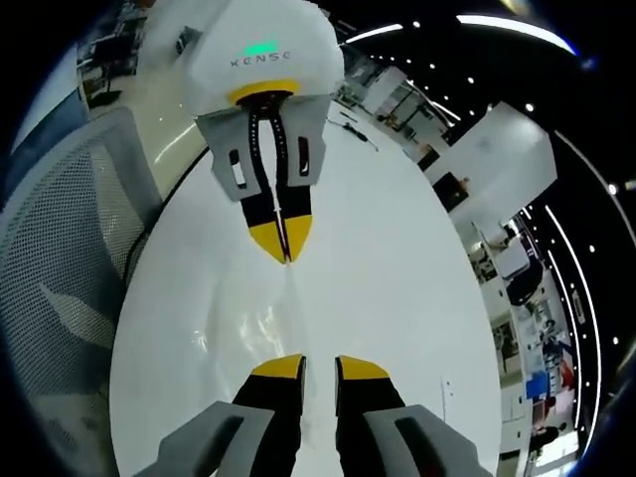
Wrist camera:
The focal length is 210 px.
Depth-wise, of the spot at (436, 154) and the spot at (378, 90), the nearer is the spot at (436, 154).
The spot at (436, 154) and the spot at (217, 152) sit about 126 inches from each other.
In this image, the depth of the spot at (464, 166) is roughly 80 inches.
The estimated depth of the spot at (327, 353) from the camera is 10 inches.
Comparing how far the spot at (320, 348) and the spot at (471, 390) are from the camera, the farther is the spot at (471, 390).
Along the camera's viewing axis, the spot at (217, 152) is 5 inches out.
